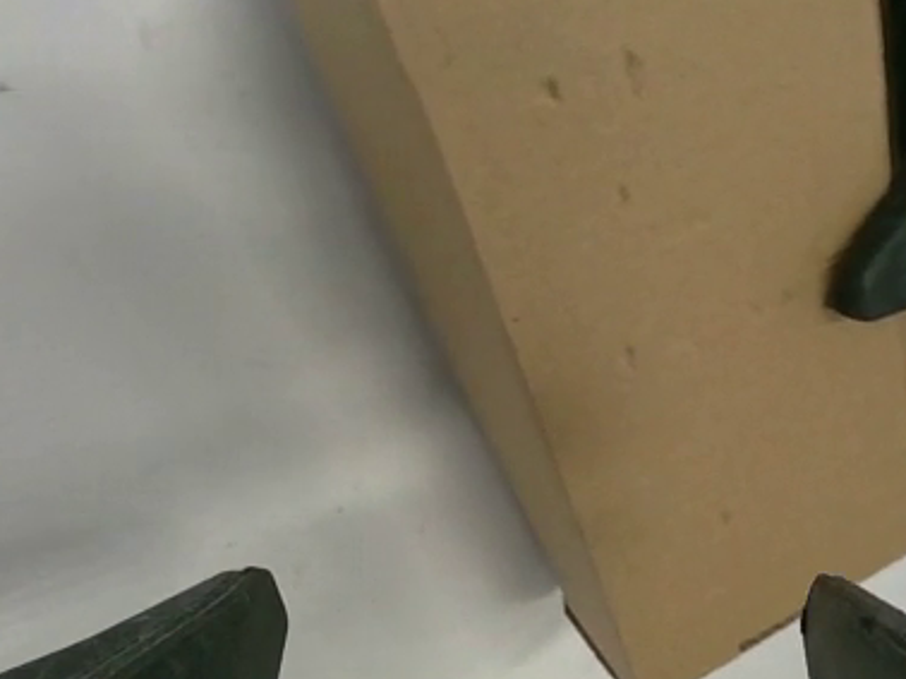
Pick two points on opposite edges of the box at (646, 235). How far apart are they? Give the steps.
Physical span ≈ 10.9 cm
Edge pixels: (436, 329), (885, 130)
Span in pixels = √((885 − 436)² + (329 − 130)²) = 491 px
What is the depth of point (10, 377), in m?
0.17
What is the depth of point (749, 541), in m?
0.23
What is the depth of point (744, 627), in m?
0.24
